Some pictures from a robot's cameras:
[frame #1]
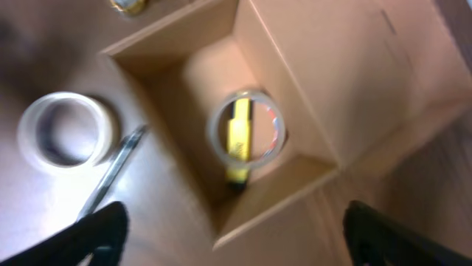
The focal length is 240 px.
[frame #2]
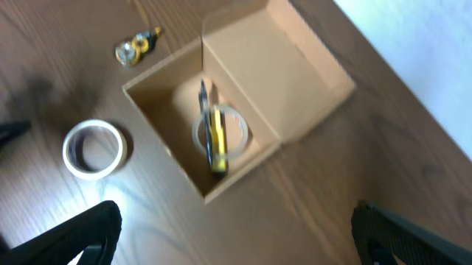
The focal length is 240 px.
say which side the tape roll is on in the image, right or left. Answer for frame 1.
Left.

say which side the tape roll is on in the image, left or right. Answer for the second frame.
Left.

